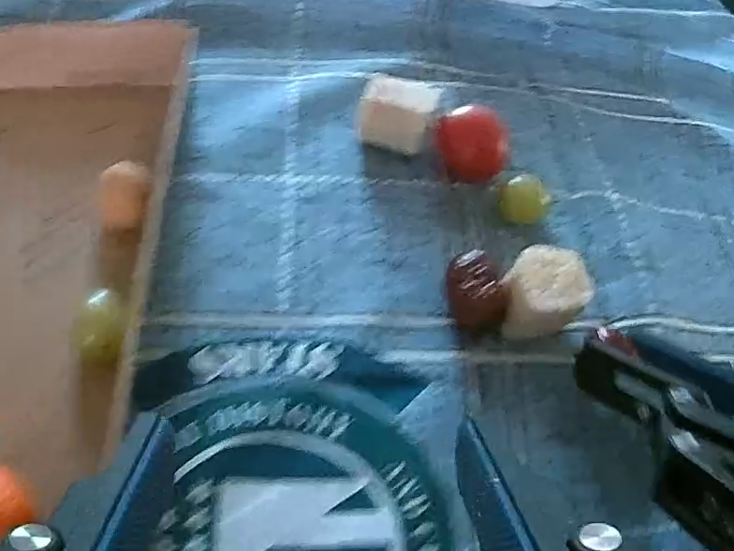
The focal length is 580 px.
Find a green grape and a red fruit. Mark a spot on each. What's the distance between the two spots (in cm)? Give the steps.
Green grape: at (100, 327), depth ≈ 18.0 cm
Red fruit: at (470, 132), depth ≈ 23.3 cm
Gap in the image plane ≈ 15.6 cm
Depth gap = 23.3 - 18.0 = 5.3 cm
Total distance = sqrt(gap in the image plane^2 + depth gap^2) = sqrt(15.6^2 + 5.3^2) = 16.5 cm
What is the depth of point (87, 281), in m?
0.205
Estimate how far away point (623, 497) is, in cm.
17.3
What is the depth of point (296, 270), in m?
0.218
